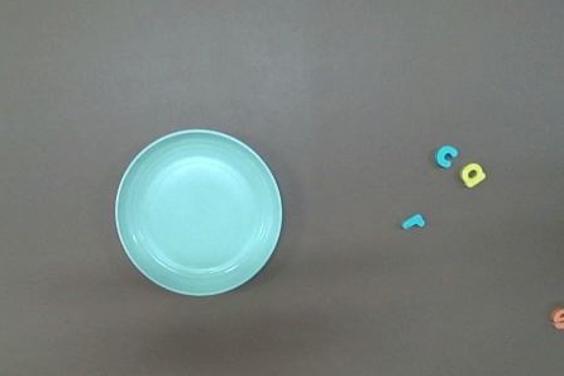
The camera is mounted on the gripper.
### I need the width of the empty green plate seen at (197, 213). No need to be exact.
It's about 0.20 m across.

